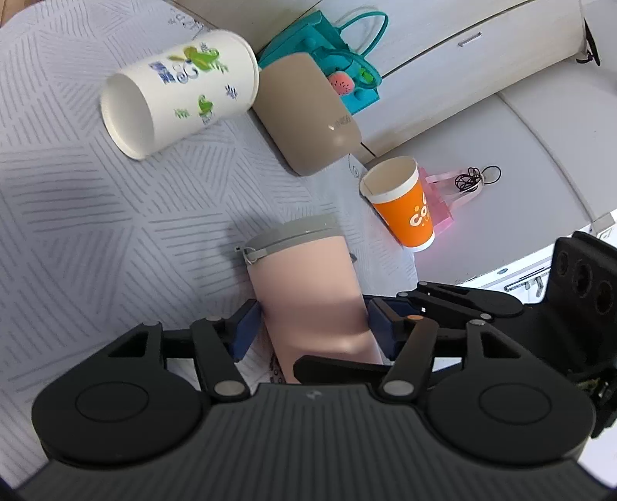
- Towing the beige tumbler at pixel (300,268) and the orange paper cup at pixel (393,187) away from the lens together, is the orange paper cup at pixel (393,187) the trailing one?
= no
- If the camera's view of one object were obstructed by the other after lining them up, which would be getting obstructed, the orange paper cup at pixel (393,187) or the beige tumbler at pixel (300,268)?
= the orange paper cup
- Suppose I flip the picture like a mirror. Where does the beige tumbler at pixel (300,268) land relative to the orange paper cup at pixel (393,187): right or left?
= right
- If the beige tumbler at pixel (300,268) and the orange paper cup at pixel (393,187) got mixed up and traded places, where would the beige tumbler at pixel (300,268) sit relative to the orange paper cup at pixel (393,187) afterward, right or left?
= right
